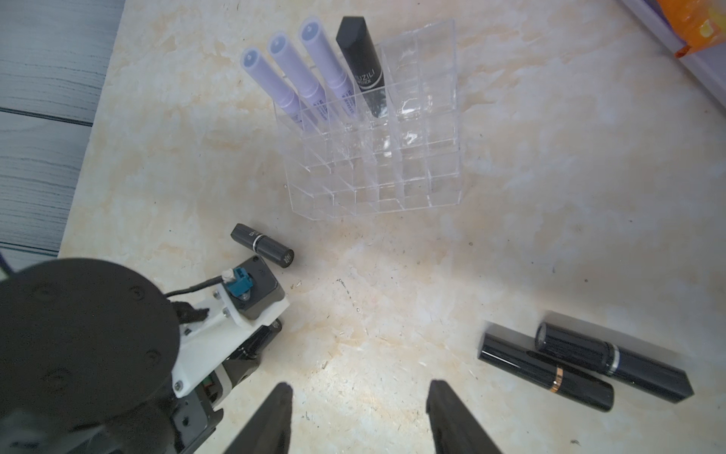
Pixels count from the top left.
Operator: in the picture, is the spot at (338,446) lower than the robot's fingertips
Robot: Yes.
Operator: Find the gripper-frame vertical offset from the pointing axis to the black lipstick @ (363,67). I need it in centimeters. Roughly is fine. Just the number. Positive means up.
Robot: +11
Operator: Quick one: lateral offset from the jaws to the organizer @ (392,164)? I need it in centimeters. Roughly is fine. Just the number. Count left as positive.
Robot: -3
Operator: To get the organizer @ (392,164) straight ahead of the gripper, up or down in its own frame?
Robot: up
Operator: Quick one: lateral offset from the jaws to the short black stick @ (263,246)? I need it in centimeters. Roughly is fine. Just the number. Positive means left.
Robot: +10
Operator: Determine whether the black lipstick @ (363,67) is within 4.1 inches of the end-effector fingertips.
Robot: No.
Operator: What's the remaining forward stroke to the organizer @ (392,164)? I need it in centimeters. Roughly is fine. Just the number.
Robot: 18
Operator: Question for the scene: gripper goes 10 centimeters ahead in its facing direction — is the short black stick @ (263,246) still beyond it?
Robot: Yes.
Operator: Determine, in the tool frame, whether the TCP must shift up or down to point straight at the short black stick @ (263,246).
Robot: down
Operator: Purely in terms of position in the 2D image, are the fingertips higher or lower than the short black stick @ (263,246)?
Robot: Lower.
